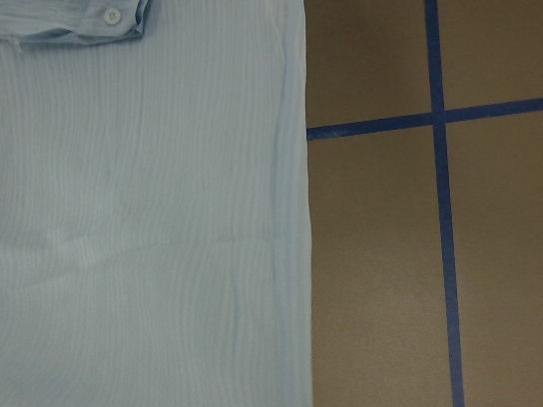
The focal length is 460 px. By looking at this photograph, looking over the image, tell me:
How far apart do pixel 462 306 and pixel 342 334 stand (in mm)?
101

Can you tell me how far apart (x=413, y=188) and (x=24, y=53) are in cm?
31.1

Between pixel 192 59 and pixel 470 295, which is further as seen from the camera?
pixel 470 295

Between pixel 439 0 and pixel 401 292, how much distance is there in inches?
9.08

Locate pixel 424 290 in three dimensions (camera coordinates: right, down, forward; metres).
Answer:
(0.125, 0.071, 0.378)

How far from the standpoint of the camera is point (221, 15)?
321 mm

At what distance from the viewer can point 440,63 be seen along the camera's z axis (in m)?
0.355

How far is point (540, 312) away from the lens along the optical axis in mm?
377

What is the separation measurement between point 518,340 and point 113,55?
0.390 metres

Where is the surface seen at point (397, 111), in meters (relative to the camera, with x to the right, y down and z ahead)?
(0.099, -0.072, 0.360)

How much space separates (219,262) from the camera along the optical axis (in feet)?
1.061

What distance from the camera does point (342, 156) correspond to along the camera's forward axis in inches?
14.36

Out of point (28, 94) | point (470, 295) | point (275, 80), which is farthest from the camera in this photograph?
point (470, 295)

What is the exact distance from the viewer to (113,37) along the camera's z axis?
327 mm

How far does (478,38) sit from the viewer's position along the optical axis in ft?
1.153

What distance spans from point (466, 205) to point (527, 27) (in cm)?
14.3

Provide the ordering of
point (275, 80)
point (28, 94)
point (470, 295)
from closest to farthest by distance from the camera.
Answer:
point (275, 80) → point (28, 94) → point (470, 295)

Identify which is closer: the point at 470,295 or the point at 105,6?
the point at 105,6

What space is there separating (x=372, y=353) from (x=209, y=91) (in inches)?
9.83

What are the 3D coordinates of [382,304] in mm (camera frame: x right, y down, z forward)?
(92, 83, 381)

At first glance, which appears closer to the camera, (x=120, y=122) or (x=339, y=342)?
(x=120, y=122)

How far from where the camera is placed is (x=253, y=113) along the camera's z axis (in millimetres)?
321

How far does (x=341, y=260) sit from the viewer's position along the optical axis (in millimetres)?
377
